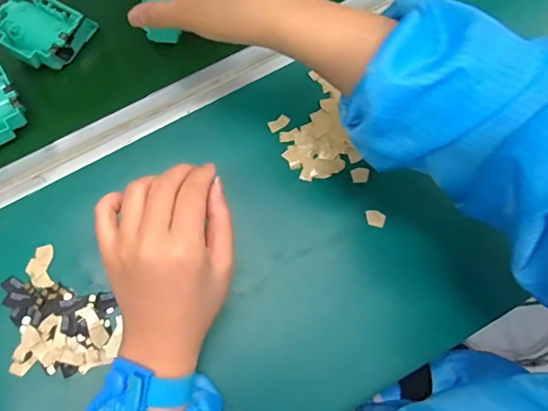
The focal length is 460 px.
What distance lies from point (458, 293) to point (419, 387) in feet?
0.359

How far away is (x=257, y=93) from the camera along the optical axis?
1.538ft

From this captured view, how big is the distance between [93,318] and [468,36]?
0.349 metres

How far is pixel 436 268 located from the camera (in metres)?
0.457

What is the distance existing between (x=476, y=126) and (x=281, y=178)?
17.4 centimetres

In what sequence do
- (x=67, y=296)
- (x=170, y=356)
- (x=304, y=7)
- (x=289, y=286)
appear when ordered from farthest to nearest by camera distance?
(x=289, y=286) → (x=67, y=296) → (x=304, y=7) → (x=170, y=356)

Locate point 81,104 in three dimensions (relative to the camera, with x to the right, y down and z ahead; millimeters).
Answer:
(-193, -102, 435)

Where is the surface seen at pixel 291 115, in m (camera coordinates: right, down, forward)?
(0.013, -0.090, 0.469)

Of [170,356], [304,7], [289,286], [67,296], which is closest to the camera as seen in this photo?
[170,356]

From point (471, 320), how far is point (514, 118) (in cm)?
20.3

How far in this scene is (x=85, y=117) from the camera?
433 mm

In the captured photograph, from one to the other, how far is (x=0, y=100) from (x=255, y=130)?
0.791 feet

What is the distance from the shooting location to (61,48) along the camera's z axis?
1.339 ft

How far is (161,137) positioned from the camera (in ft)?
1.440

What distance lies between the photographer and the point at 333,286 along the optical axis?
451 millimetres

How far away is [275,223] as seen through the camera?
44.1 centimetres

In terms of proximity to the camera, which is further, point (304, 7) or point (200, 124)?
point (200, 124)

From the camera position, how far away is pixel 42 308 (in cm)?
36.9

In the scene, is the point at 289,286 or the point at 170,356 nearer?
the point at 170,356

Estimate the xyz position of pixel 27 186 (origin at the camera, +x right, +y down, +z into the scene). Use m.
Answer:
(-0.233, -0.019, 0.402)

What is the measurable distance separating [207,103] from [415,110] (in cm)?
20.4

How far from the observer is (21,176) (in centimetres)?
40.4

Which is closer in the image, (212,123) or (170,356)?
(170,356)
